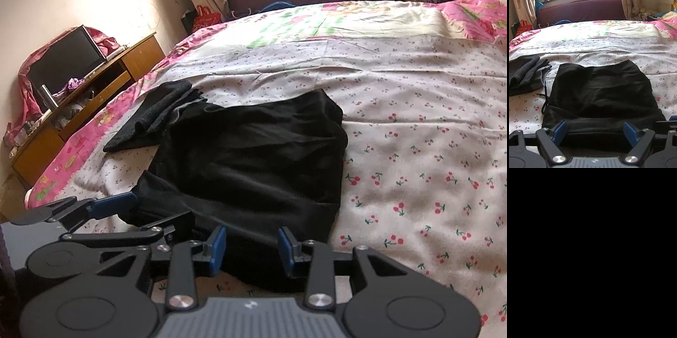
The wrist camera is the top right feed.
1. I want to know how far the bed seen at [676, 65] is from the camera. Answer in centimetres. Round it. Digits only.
42
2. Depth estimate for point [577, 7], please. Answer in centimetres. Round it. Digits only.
189
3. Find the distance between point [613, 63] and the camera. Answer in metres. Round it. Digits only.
0.45
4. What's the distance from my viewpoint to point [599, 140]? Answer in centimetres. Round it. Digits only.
16
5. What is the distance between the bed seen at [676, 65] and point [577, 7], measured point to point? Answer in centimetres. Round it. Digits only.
204
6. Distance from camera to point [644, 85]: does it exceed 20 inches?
nope
